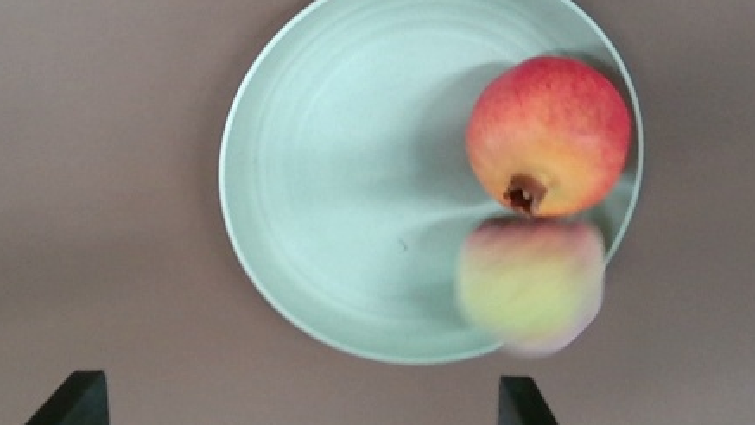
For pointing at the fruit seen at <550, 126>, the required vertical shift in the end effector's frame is up.
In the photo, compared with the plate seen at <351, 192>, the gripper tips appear lower.
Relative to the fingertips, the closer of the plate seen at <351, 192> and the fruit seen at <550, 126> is the fruit.
